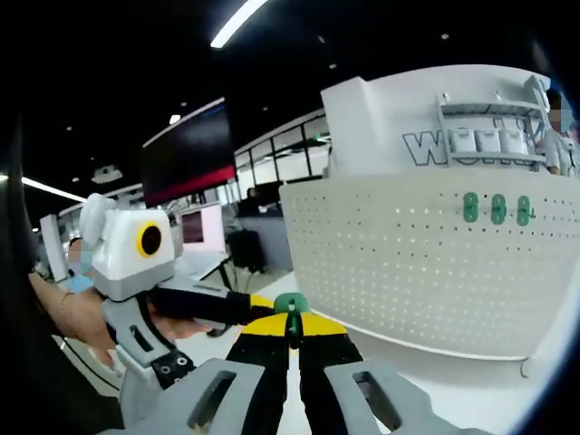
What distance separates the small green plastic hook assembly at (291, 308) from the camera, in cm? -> About 12.0 centimeters from the camera.
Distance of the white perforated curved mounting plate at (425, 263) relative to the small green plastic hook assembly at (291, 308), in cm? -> My estimate is 26.9 centimeters.
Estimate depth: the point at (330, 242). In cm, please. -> About 41.2 centimeters.
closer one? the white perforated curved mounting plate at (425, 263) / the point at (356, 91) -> The white perforated curved mounting plate at (425, 263), it seems.
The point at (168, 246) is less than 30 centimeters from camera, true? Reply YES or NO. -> YES
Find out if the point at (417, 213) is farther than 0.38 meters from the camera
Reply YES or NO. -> NO
